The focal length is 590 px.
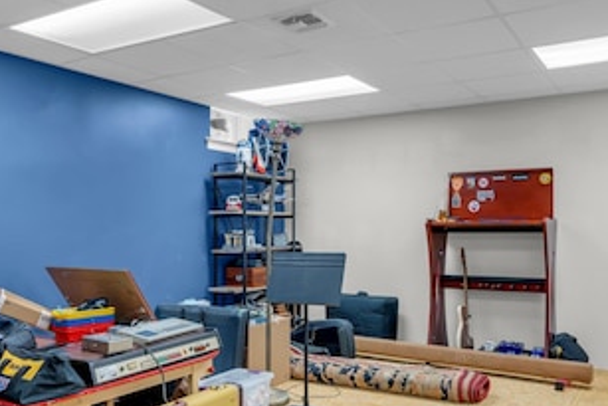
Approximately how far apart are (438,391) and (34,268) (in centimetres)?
306

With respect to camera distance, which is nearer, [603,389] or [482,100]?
[603,389]

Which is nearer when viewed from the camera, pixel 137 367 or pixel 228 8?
pixel 137 367

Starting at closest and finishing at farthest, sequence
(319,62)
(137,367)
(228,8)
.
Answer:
1. (137,367)
2. (228,8)
3. (319,62)

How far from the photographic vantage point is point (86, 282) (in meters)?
3.34

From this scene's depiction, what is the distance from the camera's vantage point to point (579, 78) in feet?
15.8

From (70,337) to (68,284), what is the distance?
1.92 feet

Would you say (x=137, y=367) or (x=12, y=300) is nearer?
(x=137, y=367)

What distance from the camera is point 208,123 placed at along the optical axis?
235 inches

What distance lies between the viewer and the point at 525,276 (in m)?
5.51

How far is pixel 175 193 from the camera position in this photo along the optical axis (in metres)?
5.55

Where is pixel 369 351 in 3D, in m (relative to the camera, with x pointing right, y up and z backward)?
(0.63, -1.42, -5.52)

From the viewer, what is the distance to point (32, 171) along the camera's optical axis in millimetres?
4348

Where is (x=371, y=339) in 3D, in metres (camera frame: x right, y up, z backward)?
(0.65, -1.31, -5.52)

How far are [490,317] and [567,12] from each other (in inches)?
127

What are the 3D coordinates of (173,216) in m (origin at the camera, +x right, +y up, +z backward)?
(-1.20, -0.14, -5.51)

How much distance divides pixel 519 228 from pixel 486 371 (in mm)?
1364

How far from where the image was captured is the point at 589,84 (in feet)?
16.4

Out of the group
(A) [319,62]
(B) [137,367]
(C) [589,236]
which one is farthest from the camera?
(C) [589,236]

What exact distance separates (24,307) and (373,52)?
2798mm

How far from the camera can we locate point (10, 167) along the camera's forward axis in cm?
422

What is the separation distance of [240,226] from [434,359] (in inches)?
92.4

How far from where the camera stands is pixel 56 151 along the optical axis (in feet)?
14.8
